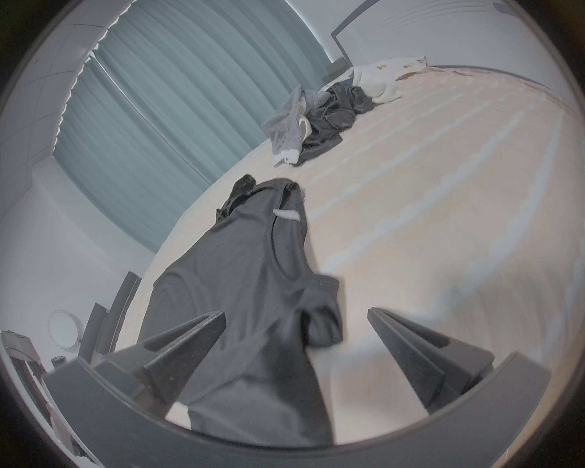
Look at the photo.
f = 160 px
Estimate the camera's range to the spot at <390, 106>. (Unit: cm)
It's roughly 28.9 centimeters from the lens.

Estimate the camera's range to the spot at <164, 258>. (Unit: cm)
It's roughly 64.7 centimeters from the lens.

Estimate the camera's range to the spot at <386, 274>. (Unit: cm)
It's roughly 10.6 centimeters from the lens.

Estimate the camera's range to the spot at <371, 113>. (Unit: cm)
It's roughly 32.2 centimeters from the lens.

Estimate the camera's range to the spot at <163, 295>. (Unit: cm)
It's roughly 34.7 centimeters from the lens.

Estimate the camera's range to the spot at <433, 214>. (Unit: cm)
It's roughly 10.7 centimeters from the lens.

